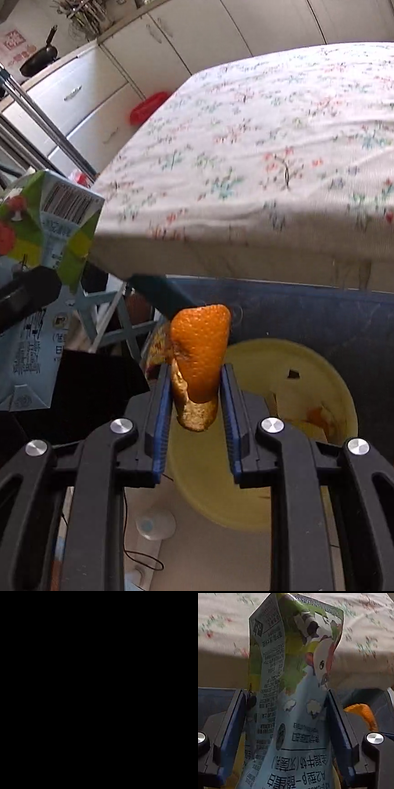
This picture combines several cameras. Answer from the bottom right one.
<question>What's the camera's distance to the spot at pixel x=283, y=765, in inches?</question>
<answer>3.2 inches.</answer>
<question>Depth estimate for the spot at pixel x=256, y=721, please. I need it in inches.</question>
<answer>3.9 inches.</answer>
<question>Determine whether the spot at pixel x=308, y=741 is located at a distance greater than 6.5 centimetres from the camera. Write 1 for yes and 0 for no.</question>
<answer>1</answer>
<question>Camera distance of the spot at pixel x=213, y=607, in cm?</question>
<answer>21.9 centimetres.</answer>
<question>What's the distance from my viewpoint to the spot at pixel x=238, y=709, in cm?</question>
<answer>9.7 centimetres.</answer>
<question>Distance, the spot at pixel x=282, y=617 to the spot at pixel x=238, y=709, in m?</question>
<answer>0.046 metres.</answer>
